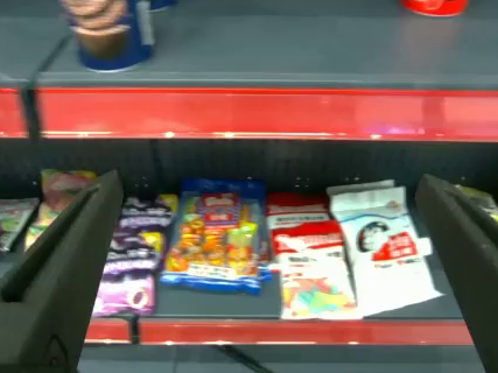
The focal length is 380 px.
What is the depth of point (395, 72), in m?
0.317
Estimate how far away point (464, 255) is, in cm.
10.1
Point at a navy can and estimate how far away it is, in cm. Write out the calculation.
Position in the image: (107, 9)
Endpoints: (72, 29), (152, 29)
Size in the image = 152 − 72 = 80 px
Actual size ≈ 6.1 cm
Depth = focal length × actual size / size in the image = 380 × 6.1 / 80 = 29.0 cm
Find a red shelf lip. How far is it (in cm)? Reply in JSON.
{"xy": [162, 331], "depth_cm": 60.6}
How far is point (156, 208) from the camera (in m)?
0.737
